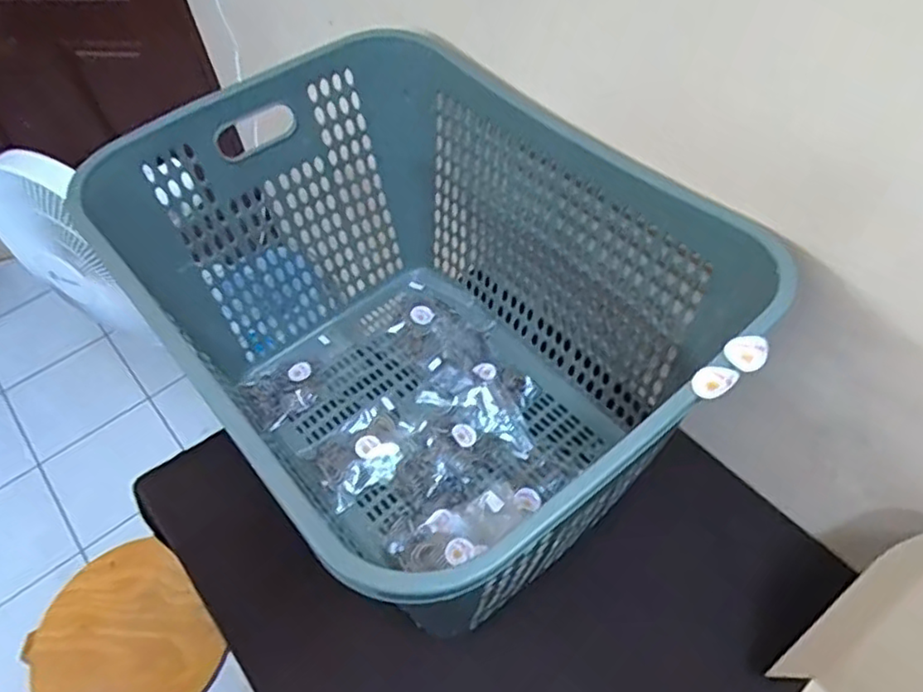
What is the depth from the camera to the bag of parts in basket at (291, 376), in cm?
85.9
